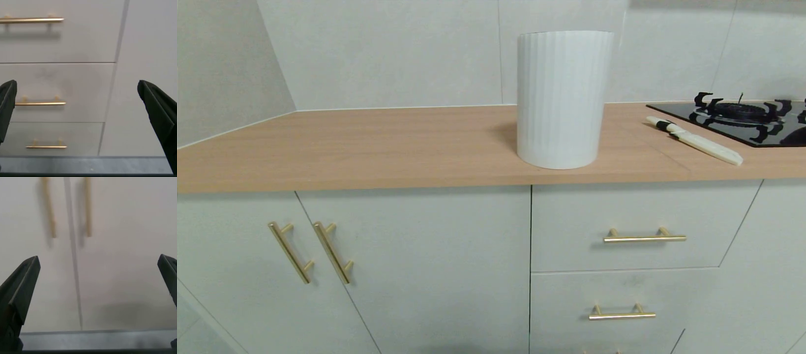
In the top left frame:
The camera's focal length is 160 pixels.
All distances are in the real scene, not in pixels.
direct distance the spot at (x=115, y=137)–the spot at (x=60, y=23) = 18.2 inches
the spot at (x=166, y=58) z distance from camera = 15.8 inches
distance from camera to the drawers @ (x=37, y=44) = 13.3 inches
